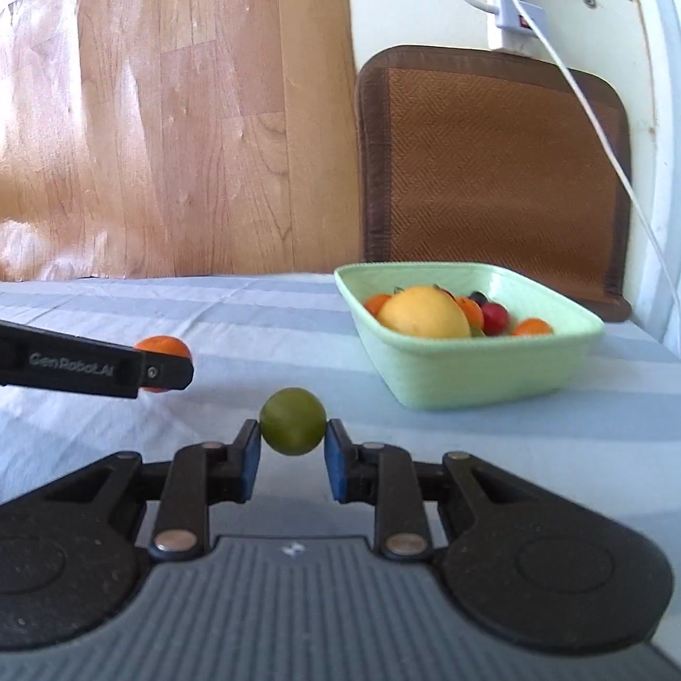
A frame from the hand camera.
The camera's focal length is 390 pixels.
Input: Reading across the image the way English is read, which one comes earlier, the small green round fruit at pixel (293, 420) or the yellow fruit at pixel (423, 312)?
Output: the small green round fruit
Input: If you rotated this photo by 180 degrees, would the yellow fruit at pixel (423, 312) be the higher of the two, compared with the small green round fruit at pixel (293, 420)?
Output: no
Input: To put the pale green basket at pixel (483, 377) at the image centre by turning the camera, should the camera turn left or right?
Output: right
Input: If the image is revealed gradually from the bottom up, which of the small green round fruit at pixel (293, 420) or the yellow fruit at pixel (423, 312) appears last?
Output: the yellow fruit
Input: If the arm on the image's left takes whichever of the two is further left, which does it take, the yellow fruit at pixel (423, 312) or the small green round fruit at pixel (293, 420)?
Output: the small green round fruit
